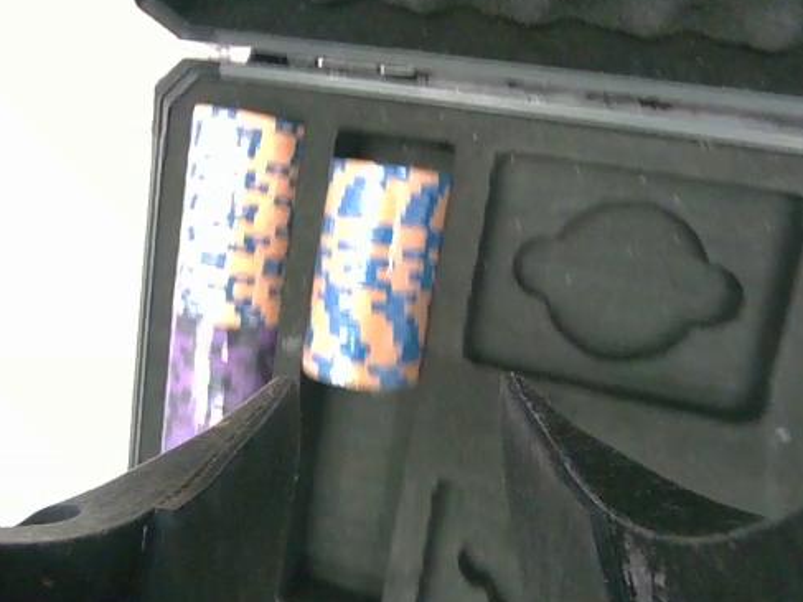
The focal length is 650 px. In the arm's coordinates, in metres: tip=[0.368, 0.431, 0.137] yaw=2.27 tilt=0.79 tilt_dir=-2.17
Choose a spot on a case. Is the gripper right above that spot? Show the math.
Case: at (676, 108)
Spot straight below the gripper: (457, 348)
Gap right in the image ≈ 0.064 m
Gap up in the image ≈ 0.070 m
Image right, in the arm's axes = (cos(yaw), sin(yaw)) = (cos(2.27), sin(2.27)) = (-0.644, 0.765)
Image up, in the arm's axes = (-sin(yaw), cos(yaw)) = (-0.765, -0.644)
Move = gap right × image right + gap up × image up = 0.064 × (-0.644, 0.765) + 0.070 × (-0.765, -0.644) = (-0.095, 0.004) m
New position = tip + move = (0.368, 0.431) + (-0.095, 0.004) = (0.273, 0.435) m
Distance to move = √((-0.095)² + 0.004²) = 0.095 m
Lined up (within 0.02 m)? 0.095 ≥ 0.02, so no
